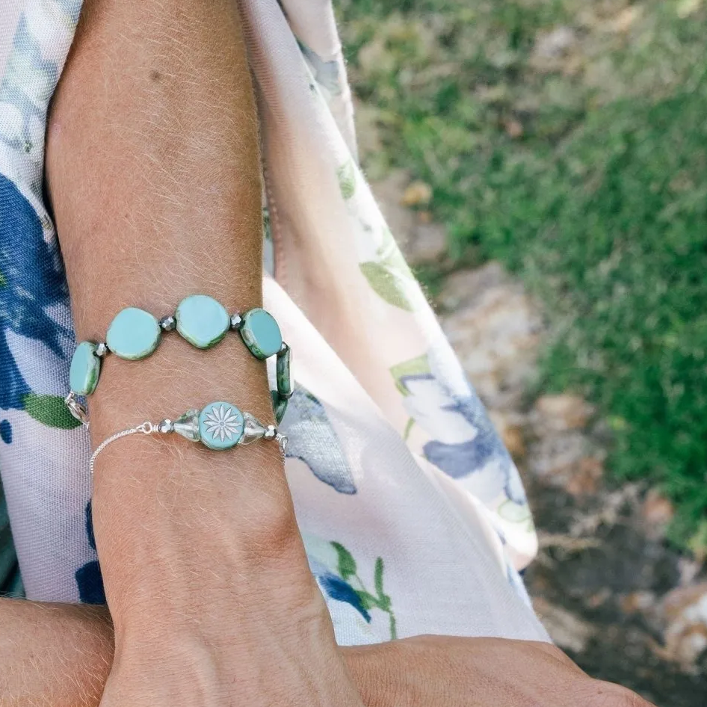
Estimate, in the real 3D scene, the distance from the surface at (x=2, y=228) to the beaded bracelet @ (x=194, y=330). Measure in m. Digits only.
0.071
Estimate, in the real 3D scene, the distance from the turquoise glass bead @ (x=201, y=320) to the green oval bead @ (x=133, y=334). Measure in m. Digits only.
0.019
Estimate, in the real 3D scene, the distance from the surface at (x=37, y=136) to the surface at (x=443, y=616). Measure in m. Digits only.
0.209
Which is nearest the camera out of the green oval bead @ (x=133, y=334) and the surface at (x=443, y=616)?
green oval bead @ (x=133, y=334)
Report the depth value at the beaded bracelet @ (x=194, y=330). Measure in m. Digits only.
0.416
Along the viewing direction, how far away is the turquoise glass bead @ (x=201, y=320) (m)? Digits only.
0.418
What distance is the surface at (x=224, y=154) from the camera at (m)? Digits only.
0.445
